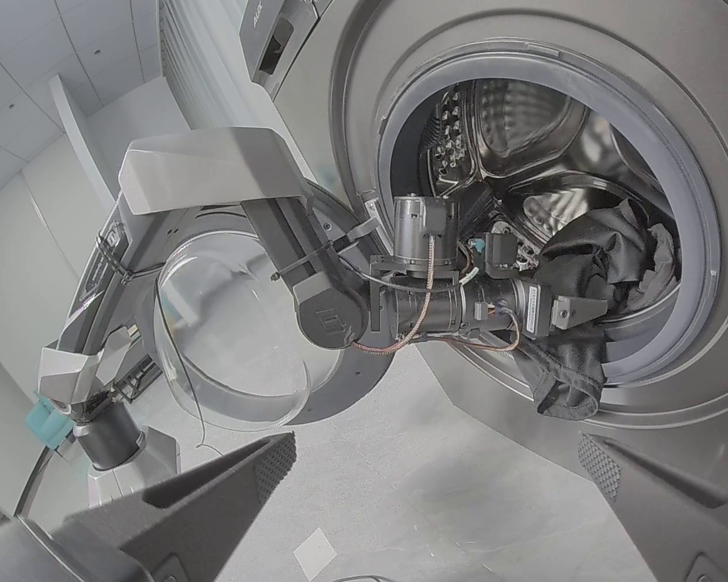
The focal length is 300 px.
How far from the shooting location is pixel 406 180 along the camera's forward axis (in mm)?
316

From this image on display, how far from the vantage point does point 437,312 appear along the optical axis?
23.6 centimetres

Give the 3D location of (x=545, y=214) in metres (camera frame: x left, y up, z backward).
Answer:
(-0.335, 0.146, -0.489)

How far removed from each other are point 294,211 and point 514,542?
1.900ft

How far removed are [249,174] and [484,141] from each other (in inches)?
17.73

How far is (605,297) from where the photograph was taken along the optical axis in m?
0.26

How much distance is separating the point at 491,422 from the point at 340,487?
0.40 meters

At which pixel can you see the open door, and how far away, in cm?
(221, 327), 45.0 cm

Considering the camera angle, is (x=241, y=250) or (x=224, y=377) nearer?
(x=241, y=250)

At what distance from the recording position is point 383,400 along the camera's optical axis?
834 mm

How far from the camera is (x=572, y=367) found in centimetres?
23.6

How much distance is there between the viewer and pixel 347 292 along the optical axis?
0.786 feet

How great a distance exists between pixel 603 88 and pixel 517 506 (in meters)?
0.60

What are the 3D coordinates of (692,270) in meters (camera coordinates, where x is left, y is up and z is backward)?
(-0.183, 0.011, -0.106)

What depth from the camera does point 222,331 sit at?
453 mm

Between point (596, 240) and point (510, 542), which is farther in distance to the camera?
point (510, 542)

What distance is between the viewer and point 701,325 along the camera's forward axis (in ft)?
0.37

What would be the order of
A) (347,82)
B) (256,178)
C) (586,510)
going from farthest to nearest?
(586,510) > (347,82) > (256,178)
